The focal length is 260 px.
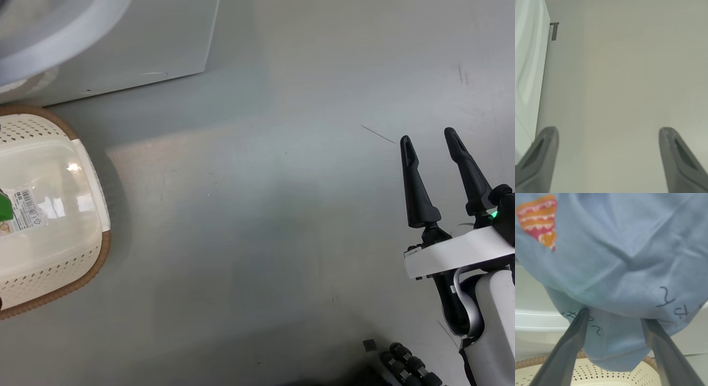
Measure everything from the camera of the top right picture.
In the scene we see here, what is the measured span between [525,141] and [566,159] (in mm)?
85

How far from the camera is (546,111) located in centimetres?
54.8

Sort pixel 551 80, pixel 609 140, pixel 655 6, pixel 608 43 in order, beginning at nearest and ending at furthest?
pixel 609 140 → pixel 551 80 → pixel 608 43 → pixel 655 6

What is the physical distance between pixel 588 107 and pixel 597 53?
0.18m

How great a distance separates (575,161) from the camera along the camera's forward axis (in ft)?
1.50

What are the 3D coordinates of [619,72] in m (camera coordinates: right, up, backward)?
(0.014, 0.054, -0.618)

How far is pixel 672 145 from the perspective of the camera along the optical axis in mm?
104

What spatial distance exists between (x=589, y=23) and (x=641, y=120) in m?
0.39

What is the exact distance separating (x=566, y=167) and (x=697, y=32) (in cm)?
49.1

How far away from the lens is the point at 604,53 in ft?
2.20

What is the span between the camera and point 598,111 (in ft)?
1.76

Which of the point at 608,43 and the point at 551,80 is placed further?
the point at 608,43

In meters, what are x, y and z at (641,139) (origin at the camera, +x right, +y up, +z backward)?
(0.054, -0.080, -0.483)

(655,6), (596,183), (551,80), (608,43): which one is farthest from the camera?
(655,6)

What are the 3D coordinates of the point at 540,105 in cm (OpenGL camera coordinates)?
(-16.1, -2.0, -56.3)

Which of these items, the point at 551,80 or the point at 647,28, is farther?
the point at 647,28

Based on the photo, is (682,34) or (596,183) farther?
(682,34)

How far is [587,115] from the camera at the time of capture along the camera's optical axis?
53.3cm

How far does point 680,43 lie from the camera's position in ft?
2.22

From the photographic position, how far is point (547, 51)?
2.295ft

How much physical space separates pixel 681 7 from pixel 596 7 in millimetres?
250

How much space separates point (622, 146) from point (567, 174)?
11.3 cm

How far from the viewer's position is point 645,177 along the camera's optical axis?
42.8 centimetres
